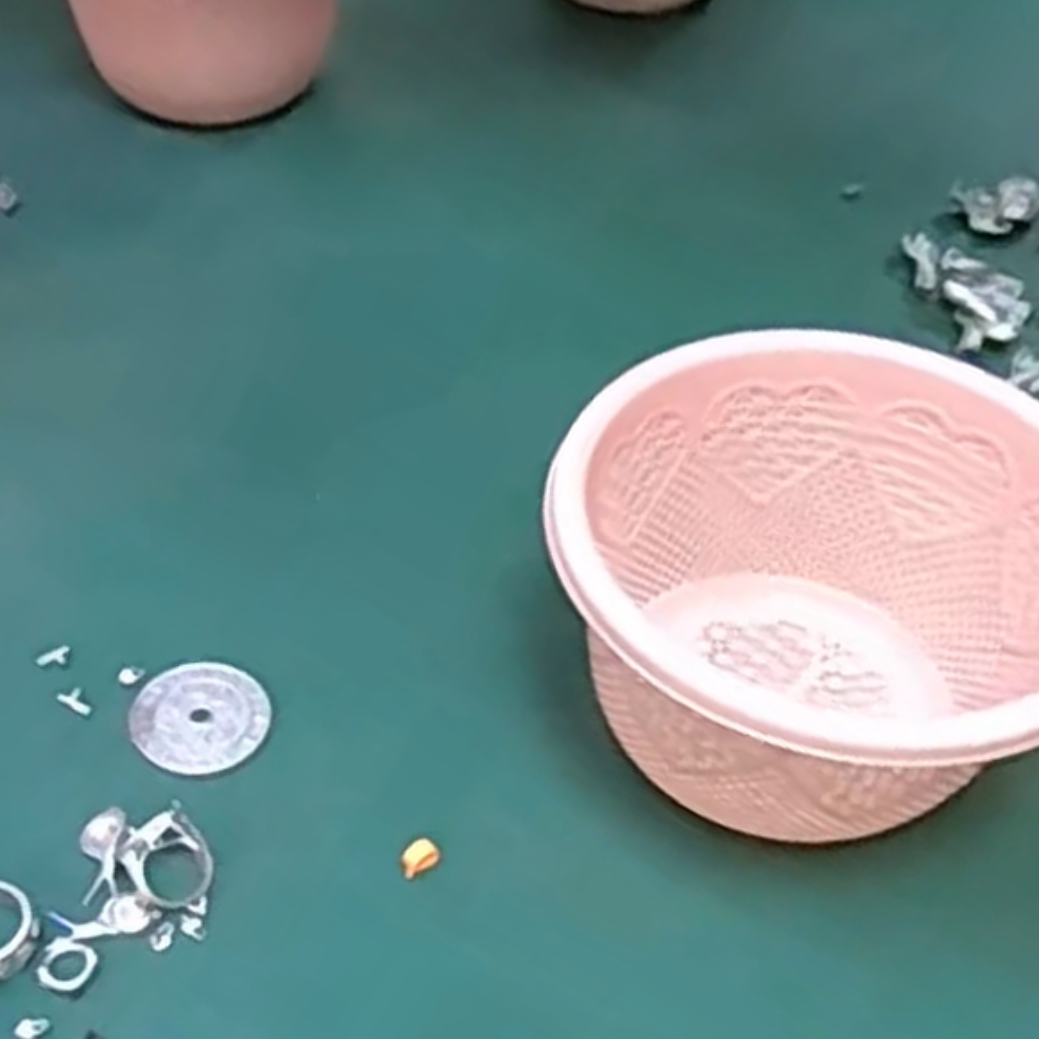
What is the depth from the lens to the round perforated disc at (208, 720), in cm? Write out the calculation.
Opposite edges: (127, 720), (272, 720)
Real size across the view ≈ 4.5 cm
Apparent size = 272 − 127 = 145 px
Focal length ≈ 1360 px
Distance = focal length × real size ÷ apparent size = 1360 × 4.5 ÷ 145 = 42.2 cm
